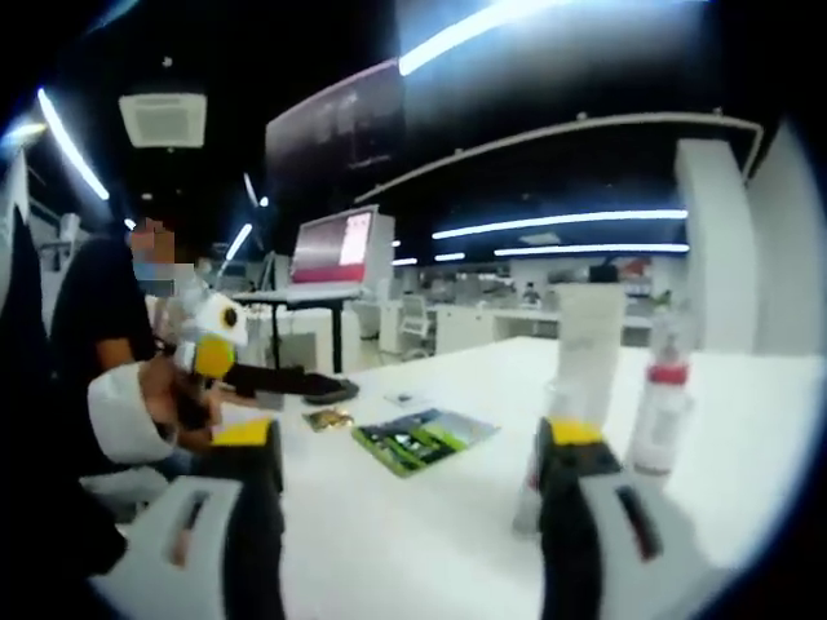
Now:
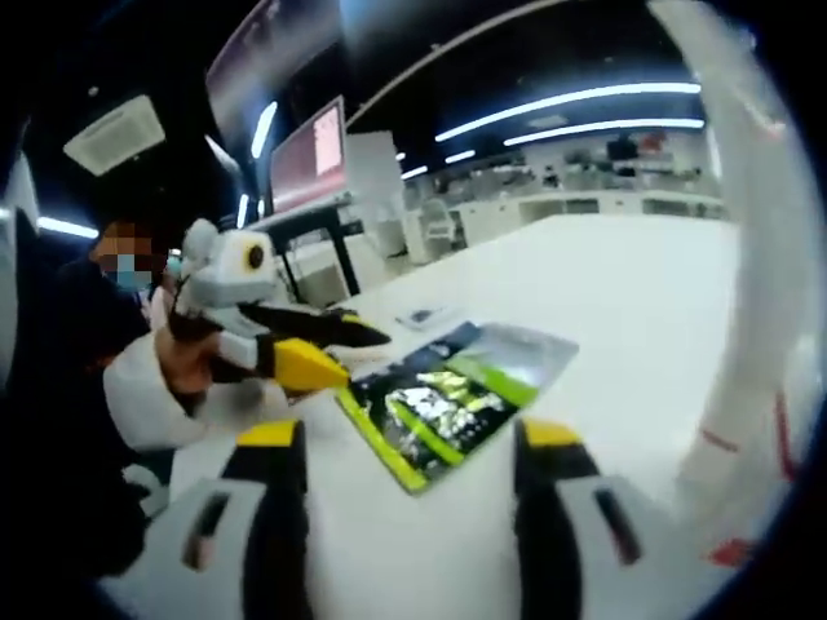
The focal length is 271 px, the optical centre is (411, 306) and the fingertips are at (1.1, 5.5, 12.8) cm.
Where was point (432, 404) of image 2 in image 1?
[411, 443]
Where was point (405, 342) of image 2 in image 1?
[390, 412]
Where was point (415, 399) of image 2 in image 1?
[400, 440]
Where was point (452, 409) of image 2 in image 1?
[421, 446]
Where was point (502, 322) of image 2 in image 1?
[459, 412]
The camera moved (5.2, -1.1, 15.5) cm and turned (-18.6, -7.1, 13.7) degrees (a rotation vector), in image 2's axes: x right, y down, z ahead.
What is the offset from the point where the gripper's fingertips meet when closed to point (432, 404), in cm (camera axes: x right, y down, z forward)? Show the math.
Match in image 1: (411, 443)
Lens distortion: too large to triangulate
Estimated depth ~ 17.5 cm
Right of the camera ~ 1.4 cm
Down from the camera ~ 6.7 cm
Offset = (right, down, depth) - fingertips = (1.4, 6.7, 17.5) - (1.1, 5.5, 12.8) = (0.3, 1.2, 4.7) cm
Between the fingers? no
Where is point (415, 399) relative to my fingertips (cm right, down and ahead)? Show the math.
Match in image 1: (400, 440)
Lens distortion: too large to triangulate
Estimated depth ~ 18.5 cm
Right of the camera ~ 0.3 cm
Down from the camera ~ 6.6 cm
Offset = (right, down, depth) - fingertips = (0.3, 6.6, 18.5) - (1.1, 5.5, 12.8) = (-0.8, 1.1, 5.7) cm
Between the fingers? no
